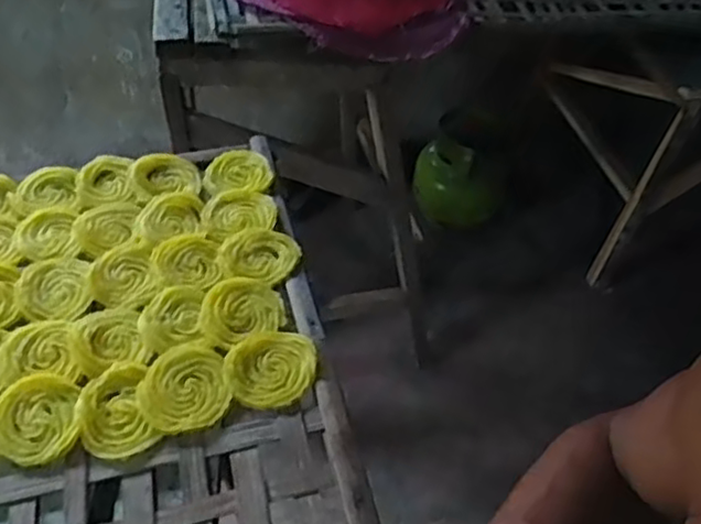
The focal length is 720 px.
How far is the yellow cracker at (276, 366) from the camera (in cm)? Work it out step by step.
Endpoints: (223, 369), (317, 369)
Real size ≈ 8.0 cm
Size in the image = 317 − 223 = 94 px
Distance from the camera = focal length × real size ÷ size in the image = 720 × 8.0 ÷ 94 = 61.3 cm
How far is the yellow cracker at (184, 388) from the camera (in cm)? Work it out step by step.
Endpoints: (136, 393), (231, 393)
Real size ≈ 7.9 cm
Size in the image = 231 − 136 = 95 px
Distance from the camera = focal length × real size ÷ size in the image = 720 × 7.9 ÷ 95 = 59.9 cm
